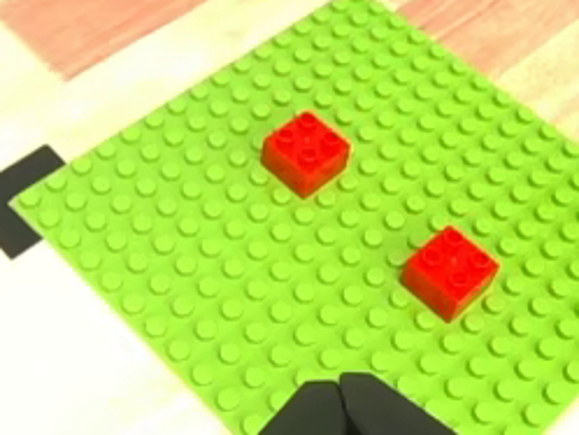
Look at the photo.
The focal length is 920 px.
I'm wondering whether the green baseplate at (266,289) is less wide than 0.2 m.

No

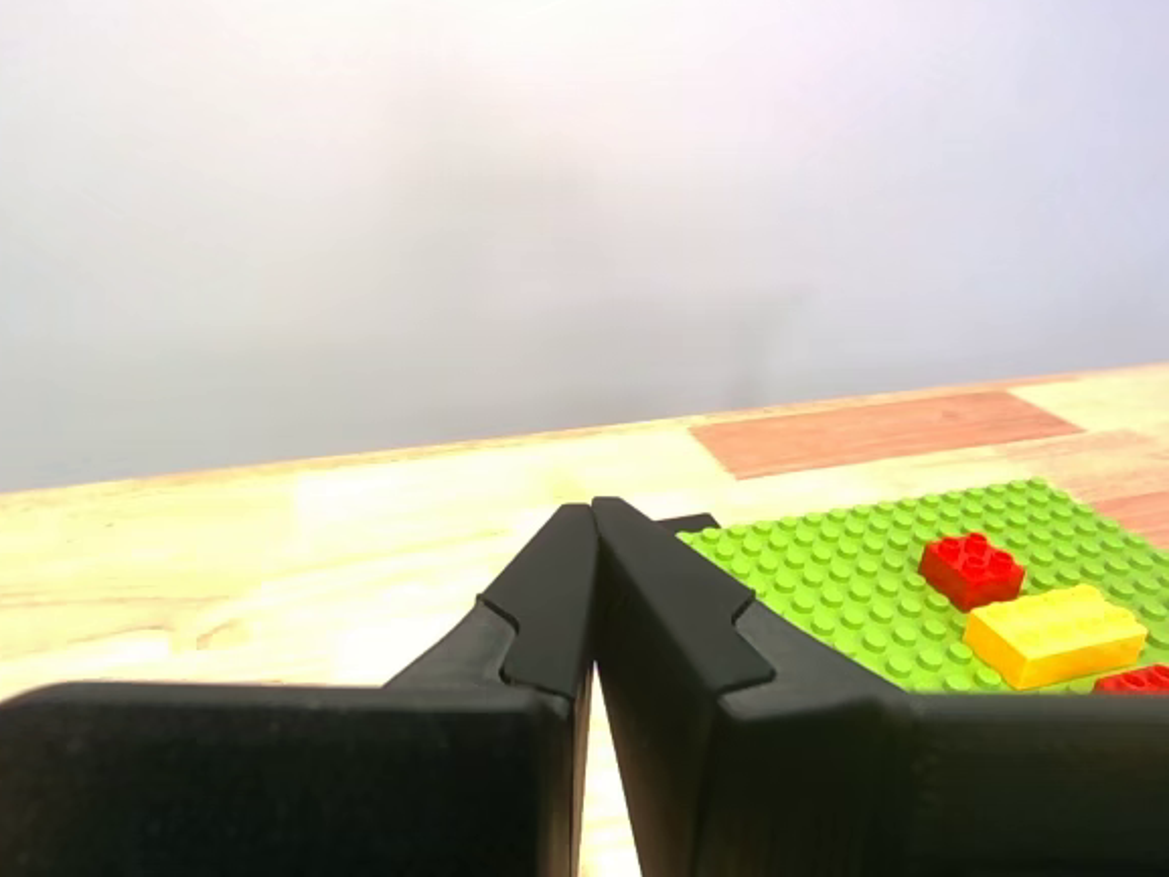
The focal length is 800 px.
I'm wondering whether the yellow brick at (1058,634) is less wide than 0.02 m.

No

